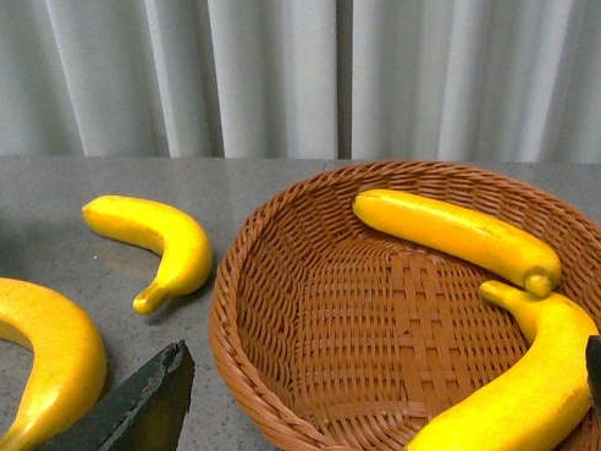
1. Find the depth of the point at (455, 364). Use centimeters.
The camera is 29.1 cm from the point at (455, 364).
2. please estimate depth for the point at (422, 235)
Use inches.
Around 15.5 in.
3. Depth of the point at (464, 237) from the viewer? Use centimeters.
Depth: 36.9 cm.
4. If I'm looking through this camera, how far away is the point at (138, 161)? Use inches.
Approximately 26.1 in.
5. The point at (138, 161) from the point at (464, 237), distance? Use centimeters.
Just about 45.9 cm.
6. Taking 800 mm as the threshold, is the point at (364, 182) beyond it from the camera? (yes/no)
No
